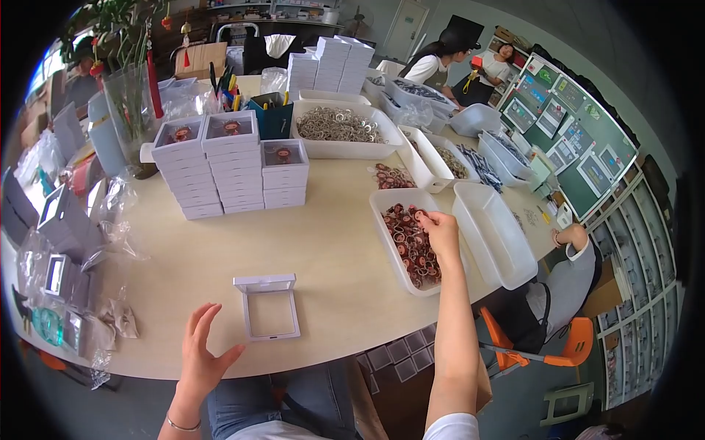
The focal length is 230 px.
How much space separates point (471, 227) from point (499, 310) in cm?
54.6

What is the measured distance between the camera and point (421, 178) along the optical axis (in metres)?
0.596

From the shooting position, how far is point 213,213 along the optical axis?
40.8cm

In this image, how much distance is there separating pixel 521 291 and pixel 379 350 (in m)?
0.636

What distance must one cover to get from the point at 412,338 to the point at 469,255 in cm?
55.4

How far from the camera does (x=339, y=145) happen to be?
587 millimetres

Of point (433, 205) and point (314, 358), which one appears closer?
point (314, 358)

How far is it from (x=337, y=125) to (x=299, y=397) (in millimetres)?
746

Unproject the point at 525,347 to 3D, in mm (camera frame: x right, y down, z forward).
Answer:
(711, 468, 582)

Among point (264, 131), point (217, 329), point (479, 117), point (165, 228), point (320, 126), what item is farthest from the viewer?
point (479, 117)

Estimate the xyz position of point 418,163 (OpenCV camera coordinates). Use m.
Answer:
(0.208, -0.183, 0.597)

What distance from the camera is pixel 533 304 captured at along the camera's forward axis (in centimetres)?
60.0

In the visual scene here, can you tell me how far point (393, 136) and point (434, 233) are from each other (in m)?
0.401

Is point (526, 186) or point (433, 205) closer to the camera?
point (433, 205)

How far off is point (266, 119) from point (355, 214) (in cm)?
32.5

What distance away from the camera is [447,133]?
1.013 meters

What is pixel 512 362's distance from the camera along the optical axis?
24.52 inches

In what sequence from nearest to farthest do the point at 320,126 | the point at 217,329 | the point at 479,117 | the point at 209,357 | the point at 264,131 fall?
the point at 209,357, the point at 217,329, the point at 264,131, the point at 320,126, the point at 479,117

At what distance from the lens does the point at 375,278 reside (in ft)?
1.465

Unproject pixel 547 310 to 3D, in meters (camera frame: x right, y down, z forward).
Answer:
(0.764, 0.309, 0.548)

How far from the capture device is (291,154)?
429 millimetres

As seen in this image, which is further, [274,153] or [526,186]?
[526,186]

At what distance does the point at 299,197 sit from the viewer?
47.1 cm
